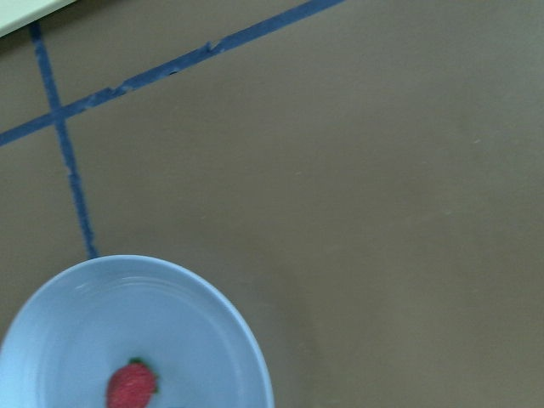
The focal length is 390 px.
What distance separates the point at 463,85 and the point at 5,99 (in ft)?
1.12

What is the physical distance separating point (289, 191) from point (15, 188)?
216mm

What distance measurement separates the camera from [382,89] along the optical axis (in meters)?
0.26

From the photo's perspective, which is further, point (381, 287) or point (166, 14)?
point (166, 14)

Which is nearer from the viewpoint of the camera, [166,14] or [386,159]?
[386,159]

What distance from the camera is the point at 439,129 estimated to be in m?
0.25

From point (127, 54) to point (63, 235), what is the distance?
0.14 metres

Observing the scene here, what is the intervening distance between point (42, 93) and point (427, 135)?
0.29 metres

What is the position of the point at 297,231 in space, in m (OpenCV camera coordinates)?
(0.017, 0.020, 0.265)

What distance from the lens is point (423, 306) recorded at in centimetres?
25.0

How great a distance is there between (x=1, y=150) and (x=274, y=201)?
225 millimetres

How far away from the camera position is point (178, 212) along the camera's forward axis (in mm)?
281

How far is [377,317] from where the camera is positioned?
0.834ft

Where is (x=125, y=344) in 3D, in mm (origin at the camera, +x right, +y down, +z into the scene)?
(-105, 102, 281)

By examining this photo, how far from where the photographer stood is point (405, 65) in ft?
0.85

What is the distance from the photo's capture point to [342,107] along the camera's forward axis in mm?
264

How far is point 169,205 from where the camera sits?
0.28 meters

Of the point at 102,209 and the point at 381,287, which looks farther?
the point at 102,209

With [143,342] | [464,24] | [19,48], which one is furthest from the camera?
[19,48]

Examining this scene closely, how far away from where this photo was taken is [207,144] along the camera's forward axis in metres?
0.28

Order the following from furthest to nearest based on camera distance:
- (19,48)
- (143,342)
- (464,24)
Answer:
(19,48)
(143,342)
(464,24)

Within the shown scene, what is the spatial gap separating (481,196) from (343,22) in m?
0.15

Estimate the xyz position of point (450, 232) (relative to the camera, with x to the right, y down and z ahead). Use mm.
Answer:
(113, 19, 249)
